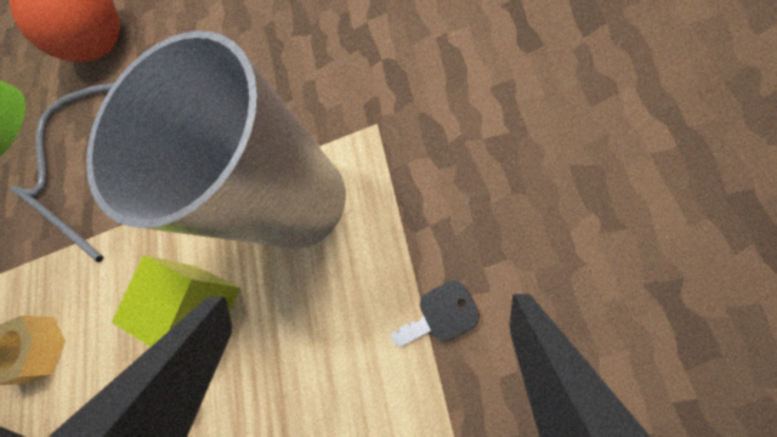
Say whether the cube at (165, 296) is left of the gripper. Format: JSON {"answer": true}
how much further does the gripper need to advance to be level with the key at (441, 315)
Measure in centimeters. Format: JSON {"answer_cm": 7.5}
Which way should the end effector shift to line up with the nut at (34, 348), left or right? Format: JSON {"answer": "left"}
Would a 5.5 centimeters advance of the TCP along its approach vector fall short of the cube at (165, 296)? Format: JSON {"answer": true}
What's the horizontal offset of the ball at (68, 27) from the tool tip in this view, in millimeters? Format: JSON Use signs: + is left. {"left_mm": 228}
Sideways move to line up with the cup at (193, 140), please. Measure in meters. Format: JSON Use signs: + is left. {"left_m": 0.094}
